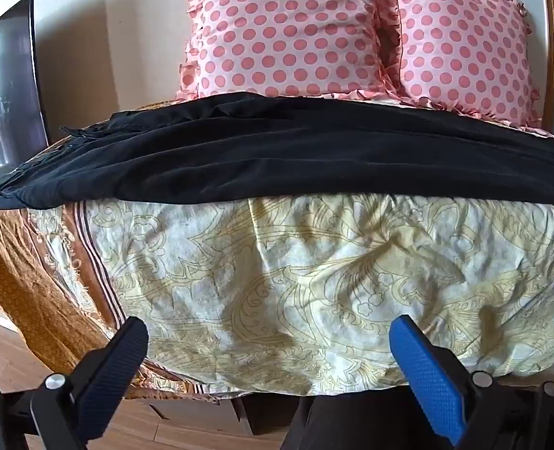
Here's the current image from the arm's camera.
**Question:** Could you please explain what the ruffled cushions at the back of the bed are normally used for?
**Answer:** They are normally used to support the head or back while resting.

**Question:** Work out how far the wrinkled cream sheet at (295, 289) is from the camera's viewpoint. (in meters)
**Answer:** 0.205

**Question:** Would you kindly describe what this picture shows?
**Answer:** Two blue-padded gripper fingers are in front of a bed with a patterned cream and orange-brown sheet, a long black cloth laid across it, and pink and white pillows at the back.

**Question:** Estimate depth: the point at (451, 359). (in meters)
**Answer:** 0.074

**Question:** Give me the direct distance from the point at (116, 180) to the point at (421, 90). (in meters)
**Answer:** 0.622

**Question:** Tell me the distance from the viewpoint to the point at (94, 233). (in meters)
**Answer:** 0.207

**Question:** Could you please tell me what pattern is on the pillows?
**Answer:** Pink polka dots

